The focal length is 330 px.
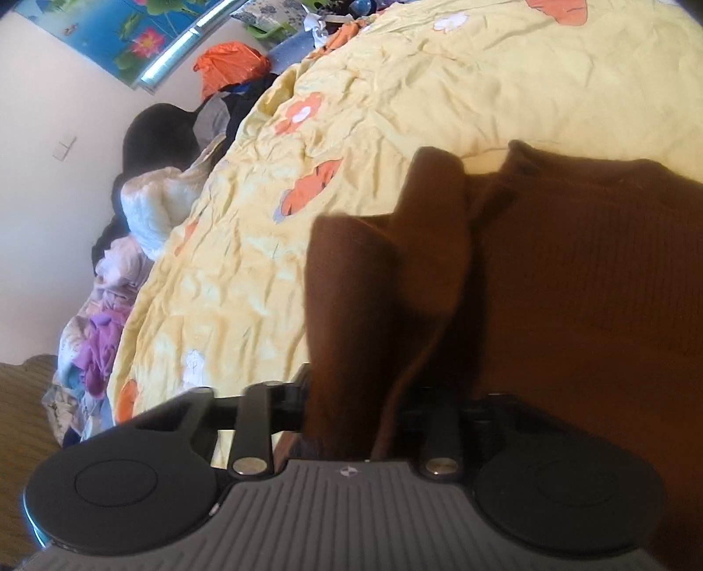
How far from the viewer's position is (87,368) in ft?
2.240

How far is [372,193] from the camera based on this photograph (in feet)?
0.791

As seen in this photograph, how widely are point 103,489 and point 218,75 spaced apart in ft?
4.804

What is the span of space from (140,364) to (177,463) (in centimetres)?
46.2

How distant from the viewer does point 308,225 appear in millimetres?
277

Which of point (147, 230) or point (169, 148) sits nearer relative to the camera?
point (147, 230)

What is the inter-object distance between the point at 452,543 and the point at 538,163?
0.183 m

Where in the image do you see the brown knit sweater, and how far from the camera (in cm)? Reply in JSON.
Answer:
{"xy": [584, 281], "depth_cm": 10.7}

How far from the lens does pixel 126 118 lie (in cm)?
140.8

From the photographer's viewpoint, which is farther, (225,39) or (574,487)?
(225,39)

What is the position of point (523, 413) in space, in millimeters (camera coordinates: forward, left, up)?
(71, -45, -31)

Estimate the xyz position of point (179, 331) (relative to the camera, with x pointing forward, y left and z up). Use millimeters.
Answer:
(361, 208, -46)

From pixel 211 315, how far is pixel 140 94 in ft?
6.529

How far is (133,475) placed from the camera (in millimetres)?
44

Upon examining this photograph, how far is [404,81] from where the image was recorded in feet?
0.929

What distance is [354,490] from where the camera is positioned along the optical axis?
0.050m

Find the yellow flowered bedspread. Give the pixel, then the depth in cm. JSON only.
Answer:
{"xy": [395, 88], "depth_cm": 28.6}

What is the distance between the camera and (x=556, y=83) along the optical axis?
0.556 ft

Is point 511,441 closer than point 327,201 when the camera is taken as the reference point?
Yes
